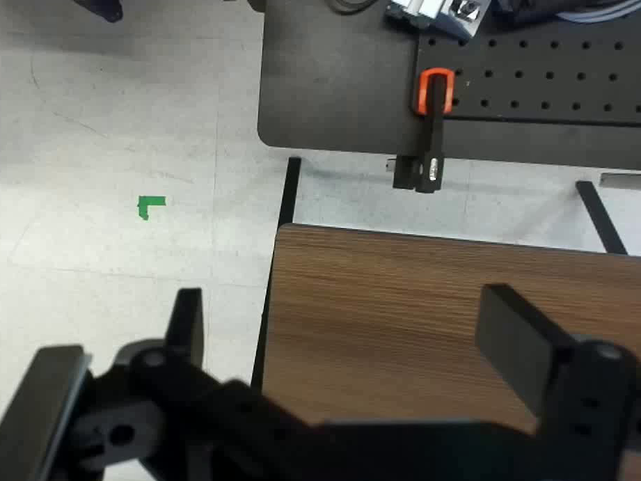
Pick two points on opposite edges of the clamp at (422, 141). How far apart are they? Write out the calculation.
True size ≈ 10.9 cm
Edge pixels: (416, 190), (432, 68)
Size in the image = sqrt((432 - 416)^2 + (190 - 68)^2) = 123 px
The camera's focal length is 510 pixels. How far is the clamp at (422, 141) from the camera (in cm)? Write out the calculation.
Depth = focal length * true size / size in the image = 510 * 10.9 / 123 = 45.2 cm
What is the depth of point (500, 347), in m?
0.144
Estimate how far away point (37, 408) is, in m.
0.096
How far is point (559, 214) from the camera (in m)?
1.172
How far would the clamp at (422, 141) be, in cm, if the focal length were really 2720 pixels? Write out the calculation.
Depth = focal length * true size / size in the image = 2720 * 10.9 / 123 = 241.0 cm
